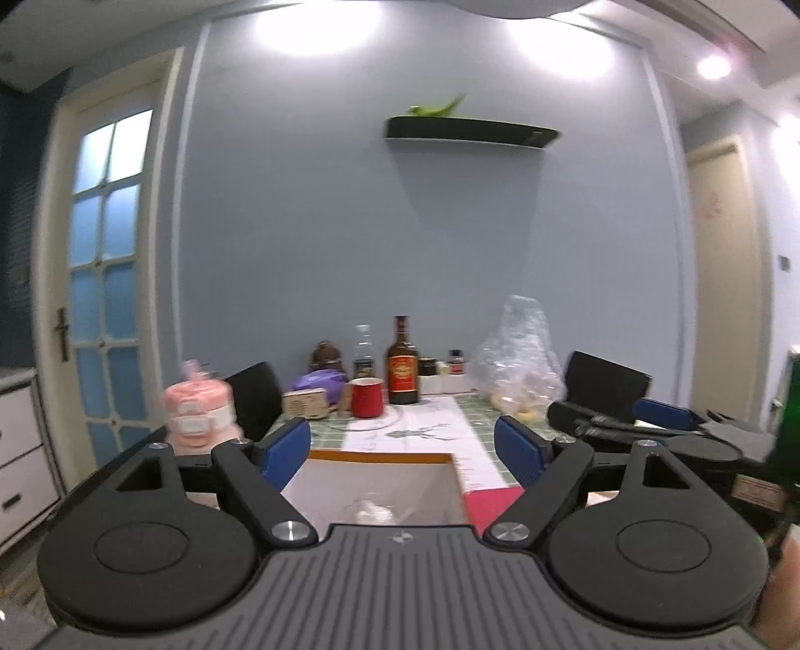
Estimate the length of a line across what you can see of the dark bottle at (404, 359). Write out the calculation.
Real size ≈ 8.6 cm
Edge pixels: (386, 359), (417, 359)
Size in pixels = 417 - 386 = 31 px
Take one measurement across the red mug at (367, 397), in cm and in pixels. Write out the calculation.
Real size ≈ 7.8 cm
Edge pixels: (351, 397), (382, 397)
Size in pixels = 382 - 351 = 31 px
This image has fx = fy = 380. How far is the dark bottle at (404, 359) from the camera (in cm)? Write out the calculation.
Distance from the camera = focal length · real size / size in pixels = 380 · 8.6 / 31 = 105.4 cm
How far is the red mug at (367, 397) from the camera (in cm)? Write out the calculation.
Distance from the camera = focal length · real size / size in pixels = 380 · 7.8 / 31 = 95.6 cm
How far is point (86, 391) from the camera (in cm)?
124.1
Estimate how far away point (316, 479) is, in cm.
44.9
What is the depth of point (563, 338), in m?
1.240
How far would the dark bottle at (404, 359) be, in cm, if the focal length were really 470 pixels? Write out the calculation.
Distance from the camera = focal length · real size / size in pixels = 470 · 8.6 / 31 = 130.4 cm
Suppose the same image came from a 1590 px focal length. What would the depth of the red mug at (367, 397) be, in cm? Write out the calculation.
Distance from the camera = focal length · real size / size in pixels = 1590 · 7.8 / 31 = 400.1 cm
